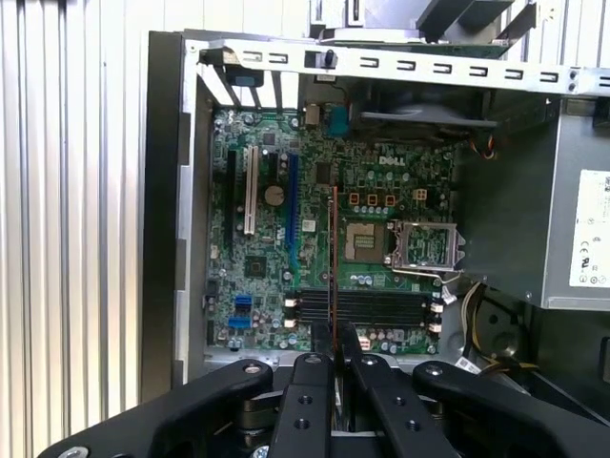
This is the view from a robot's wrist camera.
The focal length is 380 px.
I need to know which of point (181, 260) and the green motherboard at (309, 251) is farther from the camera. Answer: the green motherboard at (309, 251)
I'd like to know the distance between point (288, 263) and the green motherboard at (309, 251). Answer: roughly 25 mm
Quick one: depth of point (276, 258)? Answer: roughly 386 mm
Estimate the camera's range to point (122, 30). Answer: roughly 377 mm
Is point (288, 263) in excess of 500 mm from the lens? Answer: no
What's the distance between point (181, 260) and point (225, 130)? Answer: roughly 184 mm
